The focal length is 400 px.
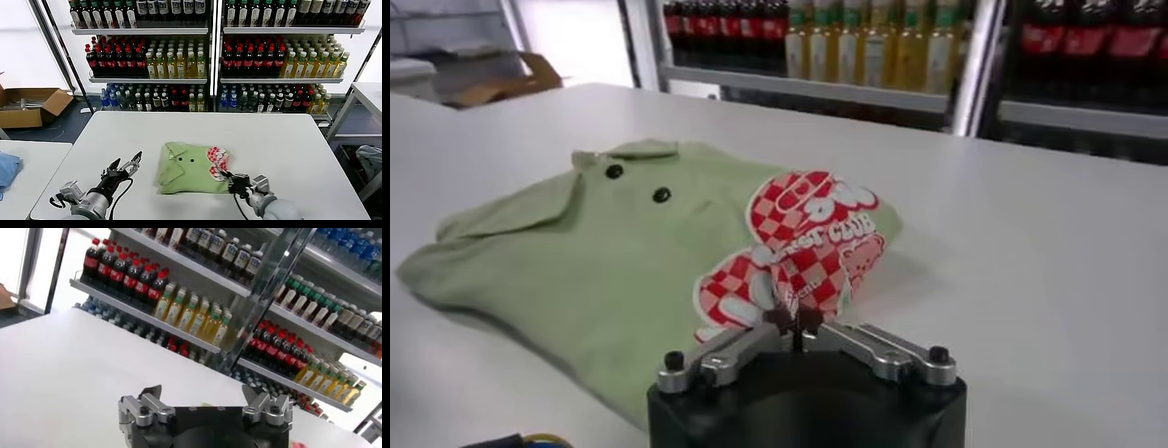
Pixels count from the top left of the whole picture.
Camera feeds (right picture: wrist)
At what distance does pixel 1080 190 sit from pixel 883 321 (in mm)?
278

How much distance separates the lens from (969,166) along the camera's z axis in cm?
44.8

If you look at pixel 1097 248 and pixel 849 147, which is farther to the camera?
pixel 849 147

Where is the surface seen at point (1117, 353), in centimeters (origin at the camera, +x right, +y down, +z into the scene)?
(20.1, 7.4, 24.1)

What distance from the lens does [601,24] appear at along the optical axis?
7.243 ft

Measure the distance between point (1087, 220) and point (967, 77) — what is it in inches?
19.25

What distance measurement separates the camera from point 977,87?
757 mm

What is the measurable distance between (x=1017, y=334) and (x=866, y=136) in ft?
1.086

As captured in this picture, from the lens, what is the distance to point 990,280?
11.67 inches

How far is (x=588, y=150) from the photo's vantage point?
533 mm

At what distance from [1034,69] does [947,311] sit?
76.6cm

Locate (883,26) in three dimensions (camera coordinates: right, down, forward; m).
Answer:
(0.231, -0.464, 0.922)

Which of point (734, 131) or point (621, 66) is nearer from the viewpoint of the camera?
point (734, 131)

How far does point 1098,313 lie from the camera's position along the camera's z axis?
0.266 m

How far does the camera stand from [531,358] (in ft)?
0.819

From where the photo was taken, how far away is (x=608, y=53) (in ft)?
7.490

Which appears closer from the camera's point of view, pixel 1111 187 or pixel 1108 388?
pixel 1108 388
